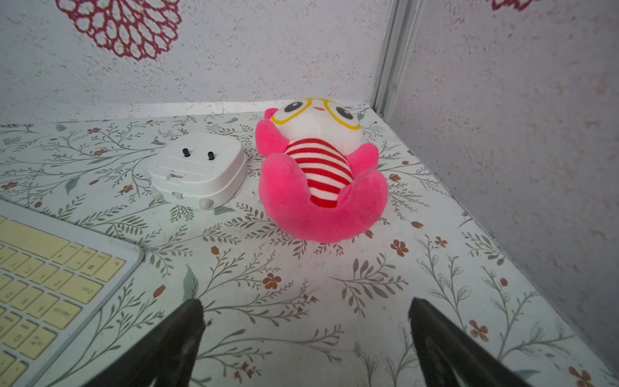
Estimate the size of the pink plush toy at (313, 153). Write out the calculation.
Physical size ≈ 15.5 cm
Endpoints: (299, 100), (337, 241)
Apparent size = √((337 − 299)² + (241 − 100)²) = 146 px
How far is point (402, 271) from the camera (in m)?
0.199
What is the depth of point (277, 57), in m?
0.422
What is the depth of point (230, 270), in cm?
19.5
